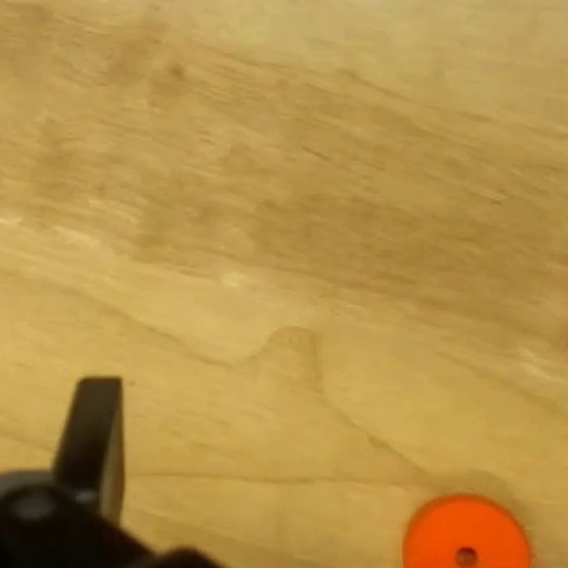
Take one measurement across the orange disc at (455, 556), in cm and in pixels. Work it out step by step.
Real size ≈ 3.7 cm
Edge pixels: (403, 556), (530, 556)
Size in the image = 530 - 403 = 127 px
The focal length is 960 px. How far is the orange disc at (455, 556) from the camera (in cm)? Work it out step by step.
Depth = focal length · real size / size in the image = 960 · 3.7 / 127 = 28.0 cm
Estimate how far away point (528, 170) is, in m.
0.29
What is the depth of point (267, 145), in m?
0.31
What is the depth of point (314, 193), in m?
0.30
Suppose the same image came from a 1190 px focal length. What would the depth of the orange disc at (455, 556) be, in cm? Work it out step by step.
Depth = focal length · real size / size in the image = 1190 · 3.7 / 127 = 34.7 cm
